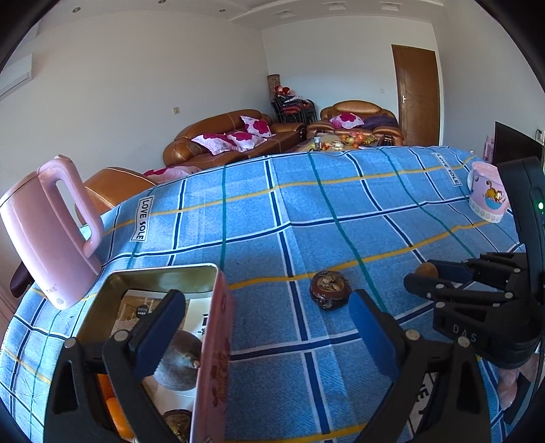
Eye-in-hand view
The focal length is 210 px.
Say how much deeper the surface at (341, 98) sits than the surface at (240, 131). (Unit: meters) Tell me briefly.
Something like 0.669 m.
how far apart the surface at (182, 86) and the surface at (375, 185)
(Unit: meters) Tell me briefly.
Roughly 2.894 m in a straight line.
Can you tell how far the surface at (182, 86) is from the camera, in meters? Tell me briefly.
About 2.103 m from the camera.
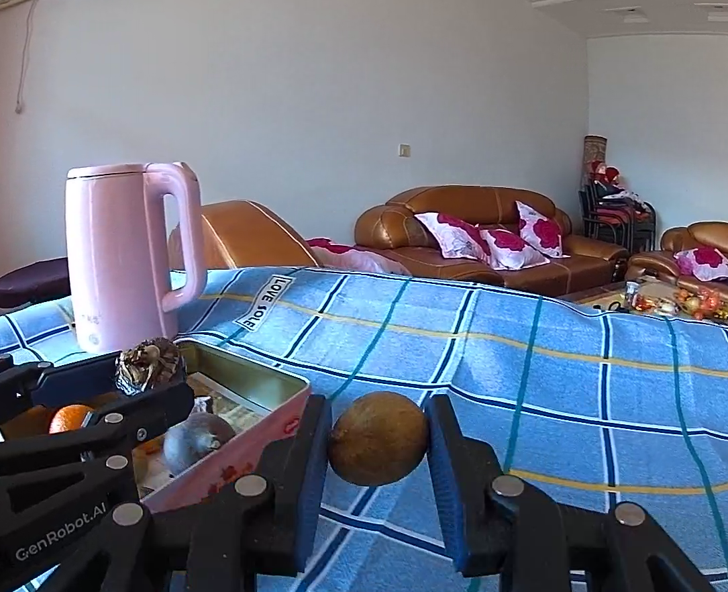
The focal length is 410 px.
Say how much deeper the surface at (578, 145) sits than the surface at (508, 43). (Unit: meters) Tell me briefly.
Something like 0.748 m.
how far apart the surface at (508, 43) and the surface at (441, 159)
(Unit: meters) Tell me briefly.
Roughly 1.440 m in a straight line.
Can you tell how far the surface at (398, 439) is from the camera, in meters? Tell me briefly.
About 0.105 m from the camera.
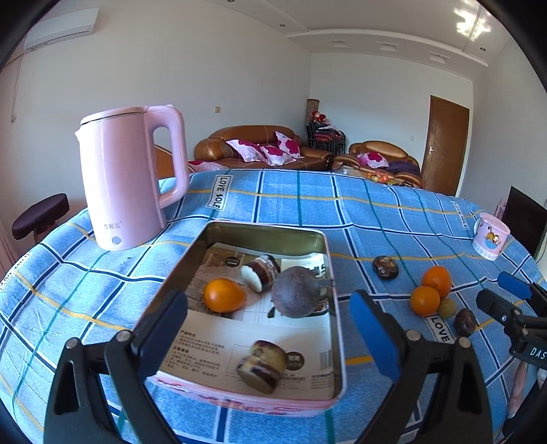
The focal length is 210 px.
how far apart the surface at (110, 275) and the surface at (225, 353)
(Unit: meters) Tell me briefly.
Roughly 0.190 m in a straight line.
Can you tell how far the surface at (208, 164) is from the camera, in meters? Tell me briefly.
About 1.430 m from the camera.
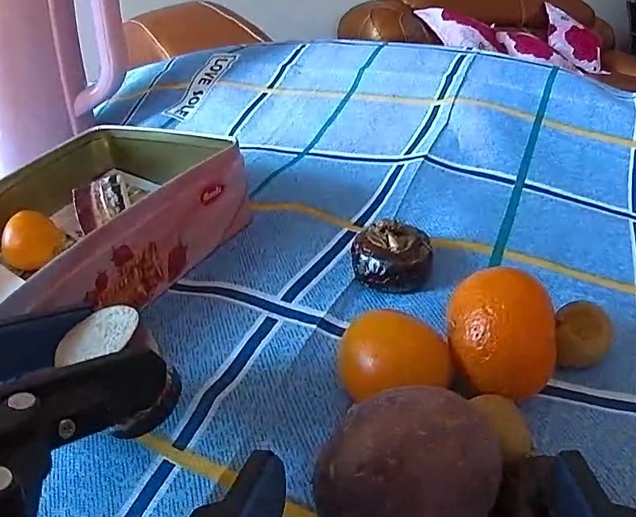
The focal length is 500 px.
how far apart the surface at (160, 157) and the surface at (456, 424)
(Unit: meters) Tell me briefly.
Roughly 0.275 m in a straight line.
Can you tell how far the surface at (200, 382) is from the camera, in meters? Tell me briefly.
About 0.181 m from the camera.
